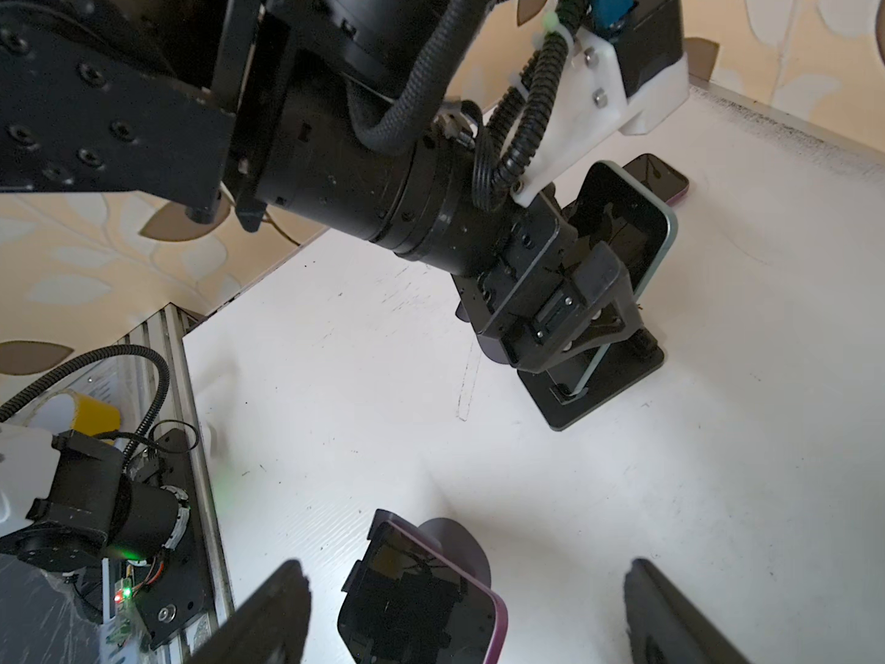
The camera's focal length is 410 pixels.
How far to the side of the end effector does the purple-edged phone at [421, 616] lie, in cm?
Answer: Left by 2.2 cm
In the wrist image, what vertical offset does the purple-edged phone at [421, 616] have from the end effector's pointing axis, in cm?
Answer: Down by 13.0 cm
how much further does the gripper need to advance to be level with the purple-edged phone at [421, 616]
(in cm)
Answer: 7.5 cm
